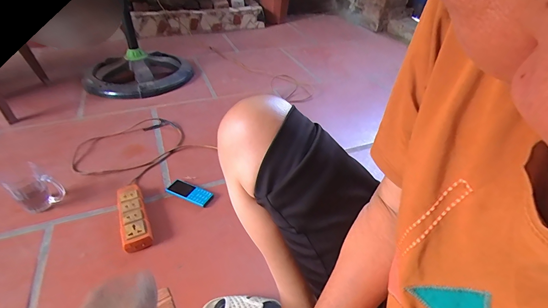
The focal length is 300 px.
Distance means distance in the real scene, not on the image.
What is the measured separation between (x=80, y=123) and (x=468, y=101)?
1.24m

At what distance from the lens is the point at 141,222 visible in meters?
0.71

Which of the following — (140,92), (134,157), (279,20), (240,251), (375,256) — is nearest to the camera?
(375,256)

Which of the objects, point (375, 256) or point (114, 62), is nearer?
point (375, 256)

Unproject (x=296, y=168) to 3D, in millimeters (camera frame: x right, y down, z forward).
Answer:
(25, 16, 329)

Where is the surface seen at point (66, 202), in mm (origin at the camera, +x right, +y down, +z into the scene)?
(-556, 130, 806)

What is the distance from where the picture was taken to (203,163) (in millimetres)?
960

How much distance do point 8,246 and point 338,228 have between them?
791 millimetres

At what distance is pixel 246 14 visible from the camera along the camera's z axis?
79.81 inches

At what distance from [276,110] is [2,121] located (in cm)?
122.4

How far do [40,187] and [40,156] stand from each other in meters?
0.28

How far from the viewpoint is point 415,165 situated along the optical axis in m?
0.23

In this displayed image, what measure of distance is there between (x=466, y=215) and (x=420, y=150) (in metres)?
0.06

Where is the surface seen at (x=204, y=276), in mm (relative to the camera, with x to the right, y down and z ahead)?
(-146, 256, 630)

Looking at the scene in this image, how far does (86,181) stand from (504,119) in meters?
0.95

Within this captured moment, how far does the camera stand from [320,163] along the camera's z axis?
1.124 feet

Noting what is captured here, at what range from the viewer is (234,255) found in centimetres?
67.3

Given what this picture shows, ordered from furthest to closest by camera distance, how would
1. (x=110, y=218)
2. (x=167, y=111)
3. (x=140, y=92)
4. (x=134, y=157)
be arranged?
(x=140, y=92) → (x=167, y=111) → (x=134, y=157) → (x=110, y=218)

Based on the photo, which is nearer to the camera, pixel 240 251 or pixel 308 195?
pixel 308 195

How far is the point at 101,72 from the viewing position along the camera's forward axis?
1297 mm

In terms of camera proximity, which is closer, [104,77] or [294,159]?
[294,159]

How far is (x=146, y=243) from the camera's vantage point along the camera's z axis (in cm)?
68.9

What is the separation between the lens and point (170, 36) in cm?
180.9
